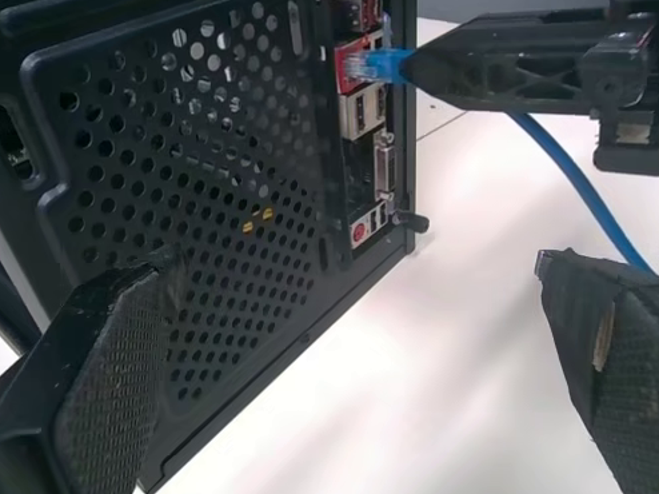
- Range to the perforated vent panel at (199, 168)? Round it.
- 17 cm or so.
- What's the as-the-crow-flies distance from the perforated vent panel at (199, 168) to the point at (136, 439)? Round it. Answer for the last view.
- Best guess: 11 cm.
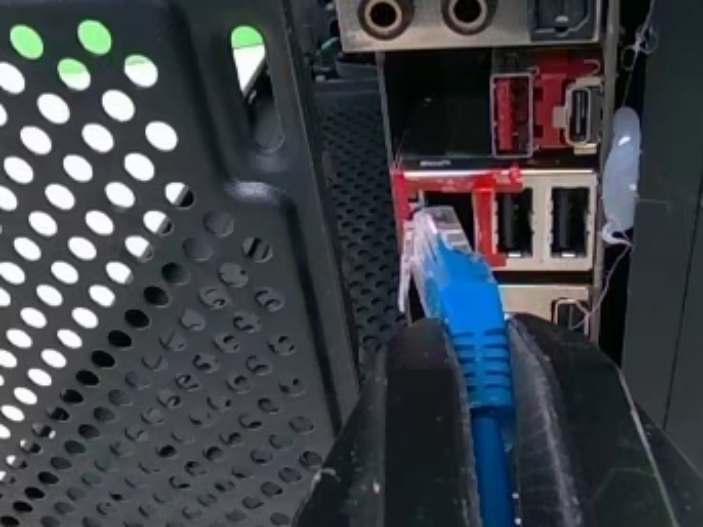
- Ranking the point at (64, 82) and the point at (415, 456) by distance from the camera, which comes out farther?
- The farther one is the point at (64, 82).
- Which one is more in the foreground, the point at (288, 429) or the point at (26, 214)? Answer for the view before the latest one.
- That's the point at (26, 214).
